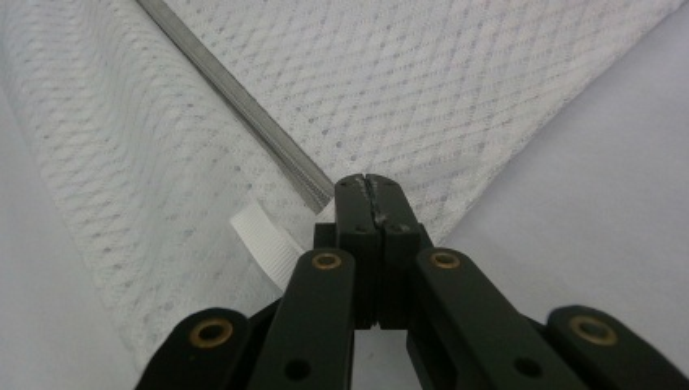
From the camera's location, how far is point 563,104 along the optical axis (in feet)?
0.390

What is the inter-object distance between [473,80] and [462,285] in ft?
0.246

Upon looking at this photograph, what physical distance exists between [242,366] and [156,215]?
0.071 metres

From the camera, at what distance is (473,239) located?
0.105 meters

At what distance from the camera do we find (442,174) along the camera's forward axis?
0.099 metres

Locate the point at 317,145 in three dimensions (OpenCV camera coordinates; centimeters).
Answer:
(-0.8, -1.6, 11.4)

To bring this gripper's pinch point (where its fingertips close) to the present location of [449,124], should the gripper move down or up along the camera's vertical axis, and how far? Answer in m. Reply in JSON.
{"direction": "up", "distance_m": 0.028}

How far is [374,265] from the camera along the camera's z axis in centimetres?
7.5

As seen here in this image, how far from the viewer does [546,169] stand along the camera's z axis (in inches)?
4.44

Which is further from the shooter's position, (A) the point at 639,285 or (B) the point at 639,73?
(B) the point at 639,73

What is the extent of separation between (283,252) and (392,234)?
0.109 ft

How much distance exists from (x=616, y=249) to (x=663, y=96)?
59mm

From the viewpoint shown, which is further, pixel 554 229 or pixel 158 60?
pixel 158 60

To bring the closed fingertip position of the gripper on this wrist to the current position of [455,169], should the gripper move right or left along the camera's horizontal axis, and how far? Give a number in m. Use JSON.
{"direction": "right", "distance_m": 0.023}

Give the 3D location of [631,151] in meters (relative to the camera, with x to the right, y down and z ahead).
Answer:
(0.091, -0.014, 0.111)

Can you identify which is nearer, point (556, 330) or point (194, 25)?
point (556, 330)

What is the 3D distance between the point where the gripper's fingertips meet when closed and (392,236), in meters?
0.040

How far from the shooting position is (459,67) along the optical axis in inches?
4.56

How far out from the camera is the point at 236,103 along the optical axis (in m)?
0.136

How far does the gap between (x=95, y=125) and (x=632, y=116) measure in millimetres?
194

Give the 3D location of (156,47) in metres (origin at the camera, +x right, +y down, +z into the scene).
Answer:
(-0.083, -0.065, 0.156)

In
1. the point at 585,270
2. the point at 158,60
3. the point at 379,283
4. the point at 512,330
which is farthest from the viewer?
the point at 158,60

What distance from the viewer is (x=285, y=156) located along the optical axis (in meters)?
0.115

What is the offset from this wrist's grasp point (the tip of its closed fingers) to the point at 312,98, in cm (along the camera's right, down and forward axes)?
(-2.0, -4.1, 1.4)

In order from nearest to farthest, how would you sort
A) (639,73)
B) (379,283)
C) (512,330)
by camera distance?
1. (512,330)
2. (379,283)
3. (639,73)

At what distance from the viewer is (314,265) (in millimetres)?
68

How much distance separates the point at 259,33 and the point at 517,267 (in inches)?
5.41
